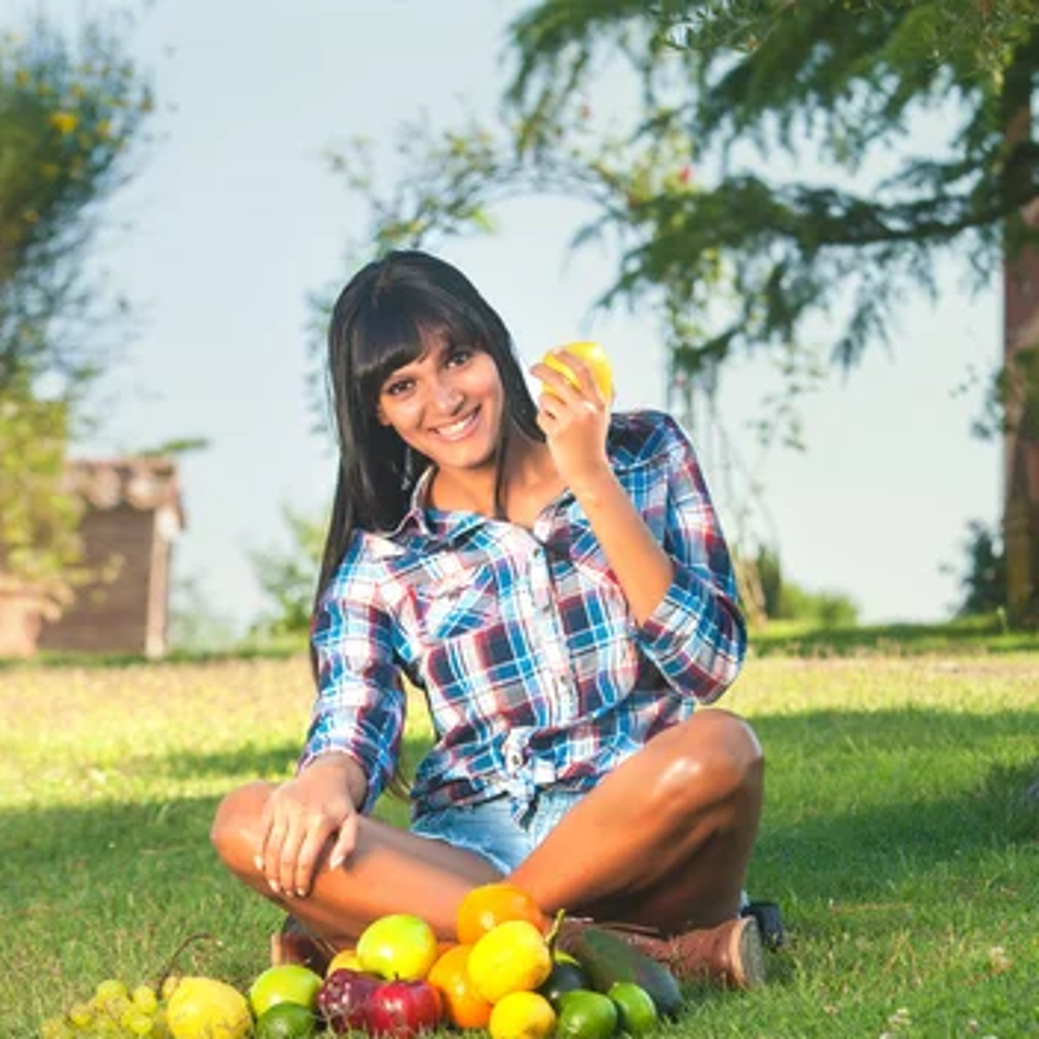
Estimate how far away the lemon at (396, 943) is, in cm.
474.2
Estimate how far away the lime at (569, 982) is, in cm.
464.5
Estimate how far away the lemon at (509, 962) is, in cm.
456.2
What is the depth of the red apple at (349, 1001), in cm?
473.8
